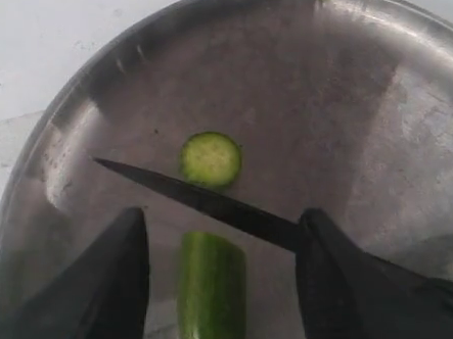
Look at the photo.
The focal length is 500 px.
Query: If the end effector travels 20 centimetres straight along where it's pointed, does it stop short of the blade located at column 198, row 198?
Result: No.
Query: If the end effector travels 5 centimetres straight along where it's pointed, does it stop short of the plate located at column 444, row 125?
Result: Yes.
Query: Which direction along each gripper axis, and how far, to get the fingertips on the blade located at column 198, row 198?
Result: 1.0 centimetres to the left / 3.4 centimetres down / 8.0 centimetres forward.
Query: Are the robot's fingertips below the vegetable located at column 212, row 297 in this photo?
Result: No.
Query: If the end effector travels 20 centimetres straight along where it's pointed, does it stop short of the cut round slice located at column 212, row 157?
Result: No.
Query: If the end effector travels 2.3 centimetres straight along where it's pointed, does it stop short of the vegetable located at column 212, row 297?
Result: Yes.
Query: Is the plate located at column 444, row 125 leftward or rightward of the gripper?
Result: Right.
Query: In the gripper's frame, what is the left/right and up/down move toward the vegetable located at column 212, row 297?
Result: 0.4 centimetres to the left / 4.7 centimetres down.
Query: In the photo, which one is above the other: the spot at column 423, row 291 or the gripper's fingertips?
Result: The gripper's fingertips.
